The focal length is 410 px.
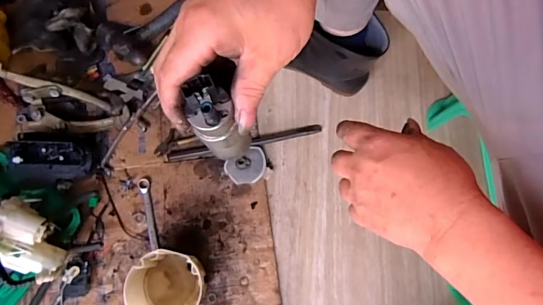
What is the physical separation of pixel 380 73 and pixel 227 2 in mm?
585

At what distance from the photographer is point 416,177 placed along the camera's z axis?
0.28 meters

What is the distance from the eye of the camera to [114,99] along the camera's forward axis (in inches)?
28.17

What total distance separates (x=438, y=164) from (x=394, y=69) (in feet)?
1.78

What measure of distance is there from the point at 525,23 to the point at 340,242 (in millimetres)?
440

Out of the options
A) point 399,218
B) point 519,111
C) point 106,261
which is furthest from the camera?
point 106,261

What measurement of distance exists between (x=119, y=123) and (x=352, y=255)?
1.508 ft

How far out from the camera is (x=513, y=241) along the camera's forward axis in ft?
0.80

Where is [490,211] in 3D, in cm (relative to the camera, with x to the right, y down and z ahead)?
(13.7, 3.7, 25.6)

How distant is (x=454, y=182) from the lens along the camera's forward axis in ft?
0.90

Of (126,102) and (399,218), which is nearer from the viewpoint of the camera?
(399,218)

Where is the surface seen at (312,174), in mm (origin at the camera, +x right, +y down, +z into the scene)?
(72, 39, 726)

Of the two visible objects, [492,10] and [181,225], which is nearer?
[492,10]

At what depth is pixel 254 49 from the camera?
0.26 metres

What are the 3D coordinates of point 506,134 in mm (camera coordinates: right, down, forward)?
(202, -15, 350)

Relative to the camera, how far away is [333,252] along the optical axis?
0.68 metres

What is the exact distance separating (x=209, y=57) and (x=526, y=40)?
0.876 feet

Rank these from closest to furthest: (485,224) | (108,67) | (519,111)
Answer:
1. (485,224)
2. (519,111)
3. (108,67)

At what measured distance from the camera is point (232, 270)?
2.212ft

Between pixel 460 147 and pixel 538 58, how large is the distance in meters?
0.42

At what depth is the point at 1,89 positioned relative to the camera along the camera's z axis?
0.67m

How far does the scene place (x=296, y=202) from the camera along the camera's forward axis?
709 mm
